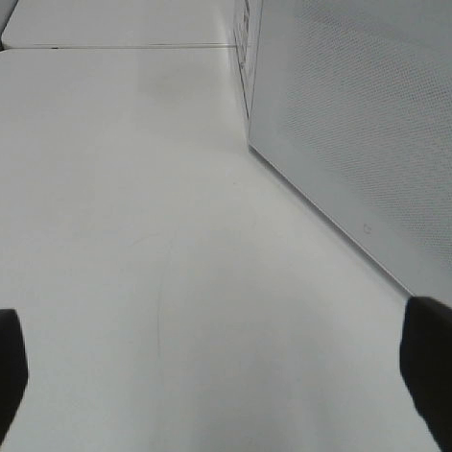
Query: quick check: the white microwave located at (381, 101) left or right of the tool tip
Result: right
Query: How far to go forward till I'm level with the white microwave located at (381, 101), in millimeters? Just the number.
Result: 246
